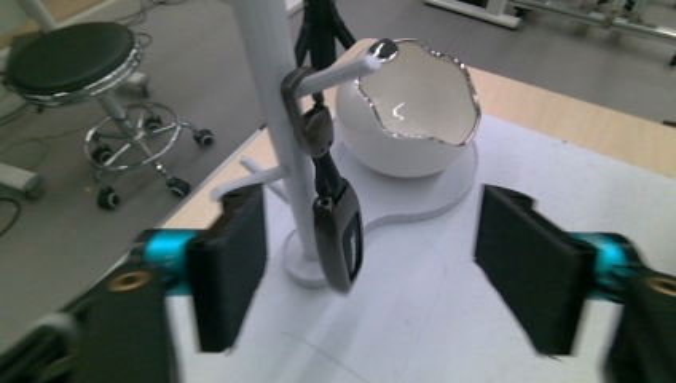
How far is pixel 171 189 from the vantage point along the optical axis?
115.3 cm

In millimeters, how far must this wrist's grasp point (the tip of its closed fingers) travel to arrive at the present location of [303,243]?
175

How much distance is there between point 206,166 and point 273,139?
116.4 centimetres

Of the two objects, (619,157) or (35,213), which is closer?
(619,157)

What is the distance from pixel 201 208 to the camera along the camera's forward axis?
37.3 cm

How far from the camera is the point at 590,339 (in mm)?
265

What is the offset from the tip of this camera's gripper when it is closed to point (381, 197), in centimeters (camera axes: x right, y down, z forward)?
(3.2, -0.2, 22.1)

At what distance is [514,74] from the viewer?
1472 millimetres

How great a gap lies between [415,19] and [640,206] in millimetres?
1689

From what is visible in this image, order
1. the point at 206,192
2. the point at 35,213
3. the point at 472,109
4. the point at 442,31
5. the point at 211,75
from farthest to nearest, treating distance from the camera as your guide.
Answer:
the point at 442,31, the point at 211,75, the point at 35,213, the point at 206,192, the point at 472,109

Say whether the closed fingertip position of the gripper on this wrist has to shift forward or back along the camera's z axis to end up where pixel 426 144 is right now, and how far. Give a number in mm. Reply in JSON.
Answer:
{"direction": "forward", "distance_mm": 163}

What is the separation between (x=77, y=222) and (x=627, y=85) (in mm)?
2126

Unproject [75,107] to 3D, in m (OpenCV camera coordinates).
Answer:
(-1.134, -0.362, 1.482)

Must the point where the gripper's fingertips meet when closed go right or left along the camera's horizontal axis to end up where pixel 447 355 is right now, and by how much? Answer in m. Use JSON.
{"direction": "right", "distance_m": 0.073}

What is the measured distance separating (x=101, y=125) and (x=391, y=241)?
1.260 metres

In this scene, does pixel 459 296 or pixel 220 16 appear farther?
pixel 220 16

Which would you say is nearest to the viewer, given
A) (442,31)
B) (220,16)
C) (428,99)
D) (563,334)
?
(563,334)

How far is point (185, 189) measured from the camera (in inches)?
46.09

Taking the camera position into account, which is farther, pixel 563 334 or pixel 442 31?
pixel 442 31

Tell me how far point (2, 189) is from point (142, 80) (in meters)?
0.638

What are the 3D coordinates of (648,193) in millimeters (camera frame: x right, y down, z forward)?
(308, 2, 341)

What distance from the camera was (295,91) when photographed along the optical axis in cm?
14.7

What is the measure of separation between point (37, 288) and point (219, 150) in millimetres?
681

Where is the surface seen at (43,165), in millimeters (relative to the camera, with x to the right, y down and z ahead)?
(-1109, -100, 1292)

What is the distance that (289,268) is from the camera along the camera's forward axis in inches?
11.56

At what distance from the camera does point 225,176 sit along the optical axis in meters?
0.398

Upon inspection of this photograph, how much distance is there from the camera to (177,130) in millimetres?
1193
